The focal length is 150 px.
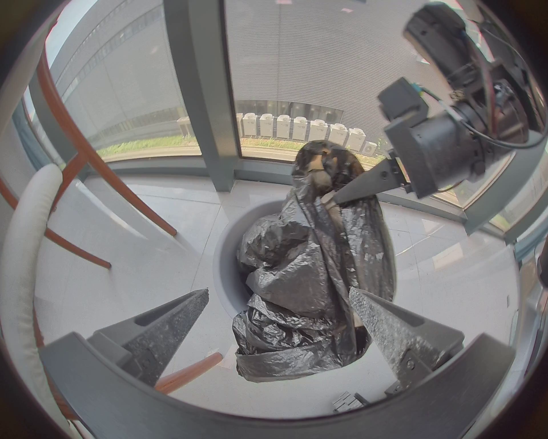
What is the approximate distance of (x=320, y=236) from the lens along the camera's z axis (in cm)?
13.1

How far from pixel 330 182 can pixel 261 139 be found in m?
0.488

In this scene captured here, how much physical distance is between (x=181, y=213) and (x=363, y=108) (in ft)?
2.486

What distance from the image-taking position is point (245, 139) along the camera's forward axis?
54.6 centimetres

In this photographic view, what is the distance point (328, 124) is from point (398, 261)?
1.819ft

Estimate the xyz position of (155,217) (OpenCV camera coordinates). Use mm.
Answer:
(-350, -8, 368)

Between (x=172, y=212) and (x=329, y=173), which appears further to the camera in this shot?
(x=172, y=212)

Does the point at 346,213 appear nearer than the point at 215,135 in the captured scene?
Yes

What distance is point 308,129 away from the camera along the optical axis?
0.477 m

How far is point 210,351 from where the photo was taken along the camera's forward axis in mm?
297

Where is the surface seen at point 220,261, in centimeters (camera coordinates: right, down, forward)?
(-7.6, 6.0, 20.2)

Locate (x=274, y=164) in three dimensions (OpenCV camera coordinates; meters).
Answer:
(0.006, -0.226, 0.589)

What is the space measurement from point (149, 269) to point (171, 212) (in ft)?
0.767

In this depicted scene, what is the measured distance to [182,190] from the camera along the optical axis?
1.912 ft

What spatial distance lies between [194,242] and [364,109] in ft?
2.388

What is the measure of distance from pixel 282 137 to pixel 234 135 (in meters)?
0.183

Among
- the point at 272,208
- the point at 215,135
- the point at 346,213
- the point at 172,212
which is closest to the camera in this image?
the point at 346,213

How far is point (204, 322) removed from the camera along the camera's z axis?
339 mm

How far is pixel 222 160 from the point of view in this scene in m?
0.461

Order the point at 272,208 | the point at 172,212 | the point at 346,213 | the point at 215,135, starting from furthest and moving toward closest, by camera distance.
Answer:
the point at 172,212
the point at 215,135
the point at 272,208
the point at 346,213

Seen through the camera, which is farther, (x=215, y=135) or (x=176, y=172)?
(x=176, y=172)

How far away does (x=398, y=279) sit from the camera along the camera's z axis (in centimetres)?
40.4

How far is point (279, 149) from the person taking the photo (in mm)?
566
